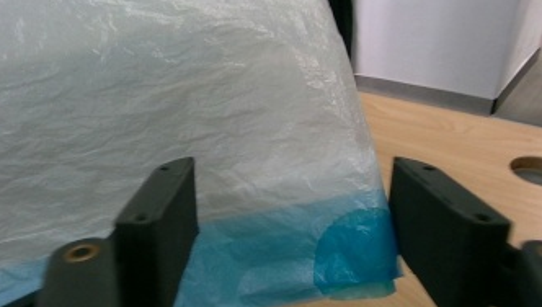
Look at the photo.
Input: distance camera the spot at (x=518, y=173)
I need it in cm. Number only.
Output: 34.9
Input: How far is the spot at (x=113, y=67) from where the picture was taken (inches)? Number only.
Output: 5.6
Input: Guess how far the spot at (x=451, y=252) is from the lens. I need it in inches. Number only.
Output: 2.9
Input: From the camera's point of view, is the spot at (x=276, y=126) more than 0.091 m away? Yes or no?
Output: Yes
